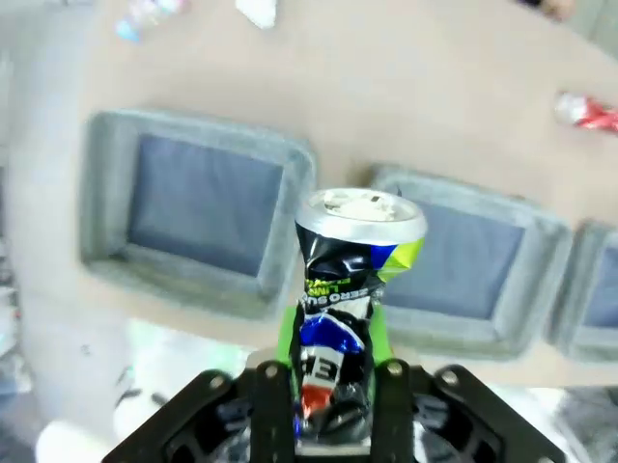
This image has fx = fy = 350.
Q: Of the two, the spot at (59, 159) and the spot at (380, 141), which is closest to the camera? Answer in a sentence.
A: The spot at (380, 141) is nearer.
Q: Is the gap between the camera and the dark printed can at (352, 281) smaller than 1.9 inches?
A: no
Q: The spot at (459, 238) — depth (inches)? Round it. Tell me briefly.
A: Roughly 18 inches.
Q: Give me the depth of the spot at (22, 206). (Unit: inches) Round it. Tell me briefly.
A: Estimated at 56 inches.
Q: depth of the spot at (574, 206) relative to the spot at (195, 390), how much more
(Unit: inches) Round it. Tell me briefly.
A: Looks like 13 inches.
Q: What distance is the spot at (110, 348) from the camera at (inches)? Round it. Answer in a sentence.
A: The spot at (110, 348) sits about 63 inches away.
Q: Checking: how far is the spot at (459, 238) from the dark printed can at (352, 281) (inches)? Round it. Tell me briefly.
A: About 15 inches.
